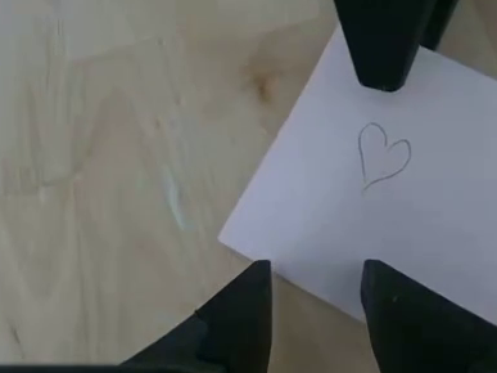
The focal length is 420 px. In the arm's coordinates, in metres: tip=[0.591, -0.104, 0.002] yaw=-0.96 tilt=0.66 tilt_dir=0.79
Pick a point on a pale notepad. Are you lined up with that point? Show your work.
Pale notepad: at (411, 178)
Going straight down, the gripper lands at: (320, 280)
Error right in the image ≈ 0.024 m
Error up in the image ≈ 0.024 m
Image right, in the arm's axes = (cos(yaw), sin(yaw)) = (cos(-0.96), sin(-0.96)) = (0.574, -0.819)
Image up, in the arm's axes = (-sin(yaw), cos(yaw)) = (0.819, 0.574)
Move = error right × image right + error up × image up = 0.024 × (0.574, -0.819) + 0.024 × (0.819, 0.574) = (0.033, -0.006) m
Target = tip + move = (0.591, -0.104) + (0.033, -0.006) = (0.624, -0.110) m
Distance to move = √(0.033² + (-0.006)²) = 0.034 m
Lined up (within 0.02 m)? 0.034 ≥ 0.02, so no
